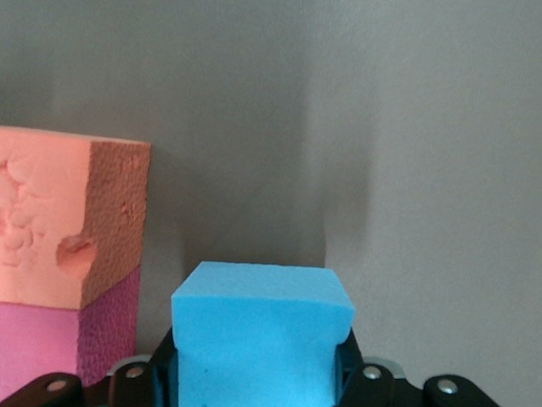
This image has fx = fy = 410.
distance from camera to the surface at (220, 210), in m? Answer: 0.197 meters
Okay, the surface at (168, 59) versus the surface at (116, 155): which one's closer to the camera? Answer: the surface at (116, 155)
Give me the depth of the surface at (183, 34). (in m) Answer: 0.187 meters
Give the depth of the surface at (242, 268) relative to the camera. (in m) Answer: 0.183 meters
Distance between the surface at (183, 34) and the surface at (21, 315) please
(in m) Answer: 0.132 meters
